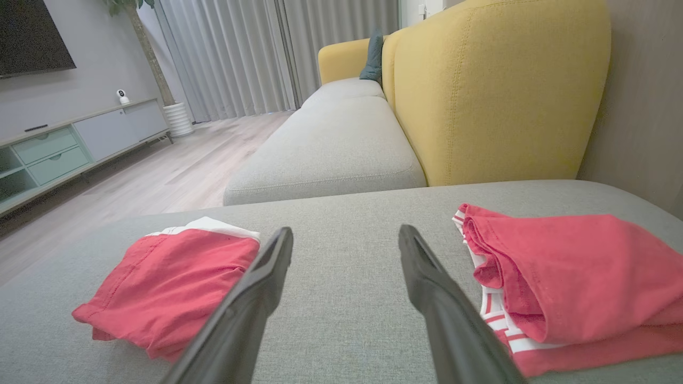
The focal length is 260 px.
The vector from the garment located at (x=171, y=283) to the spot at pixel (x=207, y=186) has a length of 1548 millimetres.
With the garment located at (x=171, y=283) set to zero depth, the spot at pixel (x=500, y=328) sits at -64 millimetres.
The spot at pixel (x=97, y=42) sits 2414 millimetres from the camera.
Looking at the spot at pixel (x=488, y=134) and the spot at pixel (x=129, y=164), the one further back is the spot at pixel (x=129, y=164).
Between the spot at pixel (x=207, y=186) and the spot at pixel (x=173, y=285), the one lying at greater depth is the spot at pixel (x=207, y=186).
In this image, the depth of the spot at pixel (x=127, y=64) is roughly 2740 millimetres.
